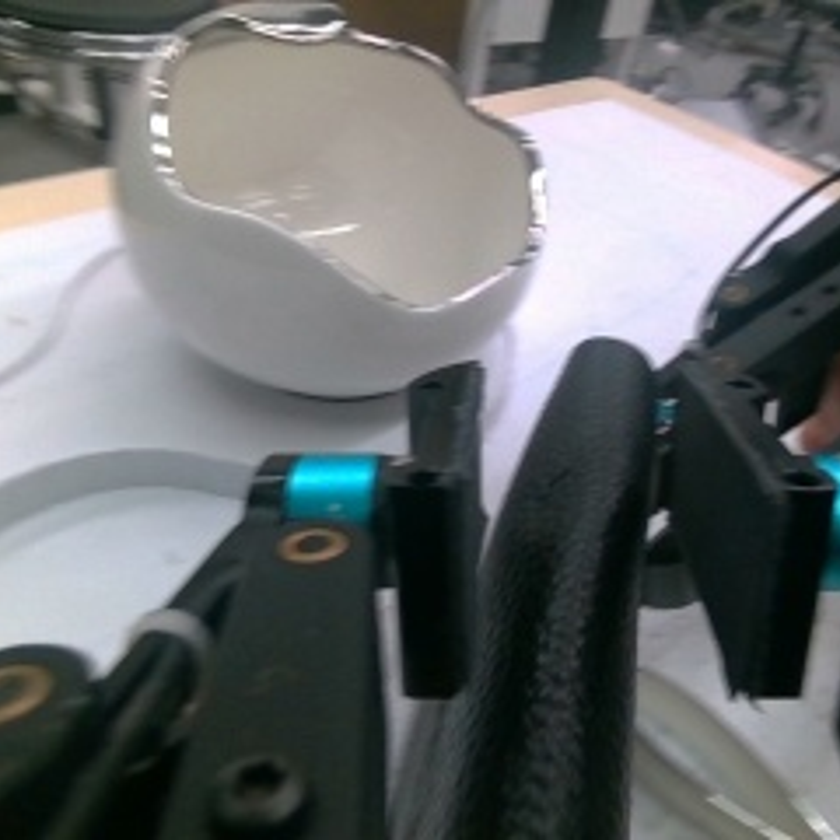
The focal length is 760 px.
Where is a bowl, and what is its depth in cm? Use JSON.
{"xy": [334, 197], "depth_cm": 28.6}
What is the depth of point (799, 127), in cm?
294.0
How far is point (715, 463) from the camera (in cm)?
9.3
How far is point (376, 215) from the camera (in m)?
0.29
